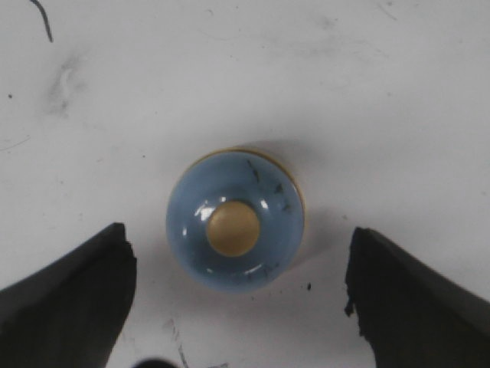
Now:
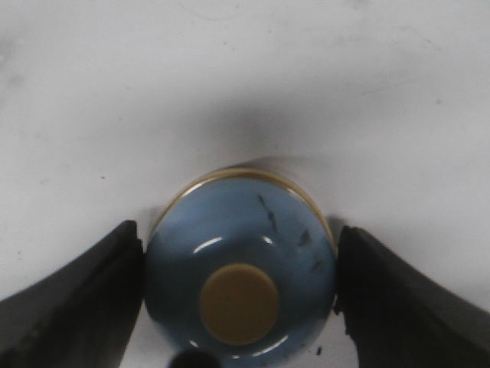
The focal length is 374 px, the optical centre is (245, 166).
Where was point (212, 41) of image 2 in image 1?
[221, 55]
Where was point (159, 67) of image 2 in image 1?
[183, 75]
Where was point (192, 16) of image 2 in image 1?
[207, 38]
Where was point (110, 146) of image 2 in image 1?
[148, 133]
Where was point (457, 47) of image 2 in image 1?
[401, 54]
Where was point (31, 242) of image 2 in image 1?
[91, 204]
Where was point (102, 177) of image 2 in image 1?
[143, 155]
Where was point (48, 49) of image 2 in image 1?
[104, 64]
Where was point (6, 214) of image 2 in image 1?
[72, 184]
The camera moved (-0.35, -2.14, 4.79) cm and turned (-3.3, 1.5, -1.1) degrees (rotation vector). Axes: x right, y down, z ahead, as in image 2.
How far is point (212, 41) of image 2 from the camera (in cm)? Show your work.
Match in image 1: (221, 55)
Lens distortion: small
Without the rotation = (221, 55) rotated by (3.3, -1.5, 1.1) degrees = (213, 30)
Parallax in y = 30 − 41 = -11 px
Pixels from centre = 30 − 166 = -136 px
Depth = (focal length × move down − pixels from centre × move ahead) ÷ parallax = (374 × (-2.14) − (-136) × 4.79) ÷ (-11) = (-800.36 − (-651.44)) ÷ (-11) = -148.92 ÷ (-11) = 13.5 cm
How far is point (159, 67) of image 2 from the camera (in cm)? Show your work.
Match in image 1: (183, 75)
Lens distortion: small
Without the rotation = (183, 75) rotated by (3.3, -1.5, 1.1) degrees = (174, 50)
Parallax in y = 50 − 67 = -17 px
Pixels from centre = 50 − 166 = -116 px
Depth = (focal length × move down − pixels from centre × move ahead) ÷ parallax = (374 × (-2.14) − (-116) × 4.79) ÷ (-17) = (-800.36 − (-555.64)) ÷ (-17) = -244.72 ÷ (-17) = 14.4 cm
